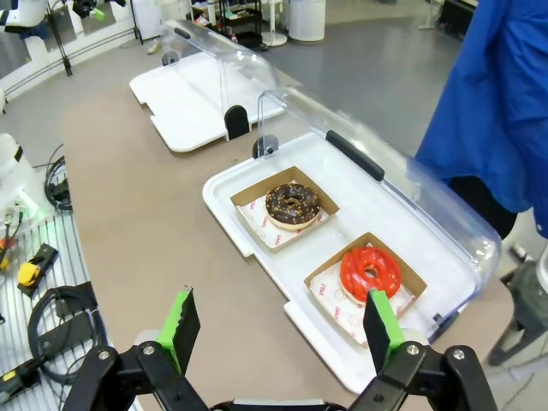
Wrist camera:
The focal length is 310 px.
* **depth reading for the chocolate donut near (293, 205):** 522 mm
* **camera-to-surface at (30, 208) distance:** 698 mm
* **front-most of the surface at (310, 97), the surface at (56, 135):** The surface at (310, 97)
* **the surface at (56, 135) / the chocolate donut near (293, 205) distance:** 2470 mm
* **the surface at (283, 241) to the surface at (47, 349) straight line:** 567 mm
